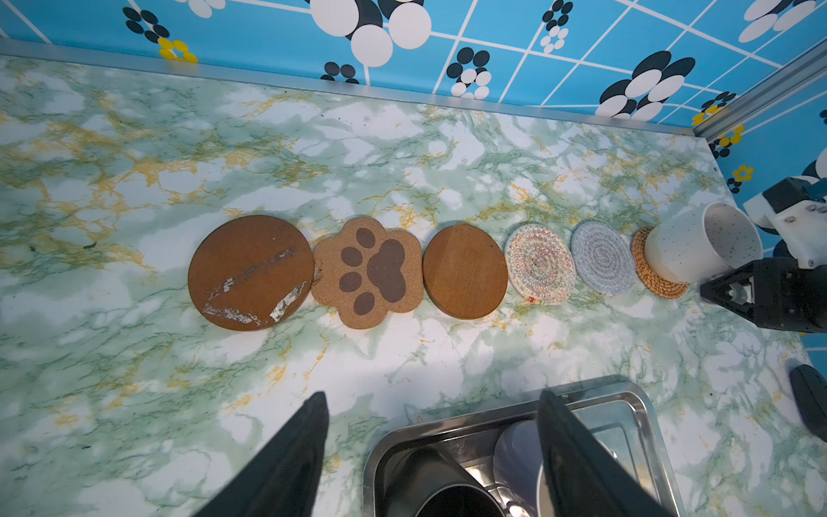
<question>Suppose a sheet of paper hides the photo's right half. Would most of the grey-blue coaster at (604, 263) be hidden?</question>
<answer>Yes</answer>
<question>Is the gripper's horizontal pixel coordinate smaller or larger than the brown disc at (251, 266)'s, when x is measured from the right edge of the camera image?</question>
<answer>Smaller</answer>
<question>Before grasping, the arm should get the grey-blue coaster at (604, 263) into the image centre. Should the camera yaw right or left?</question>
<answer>Right</answer>
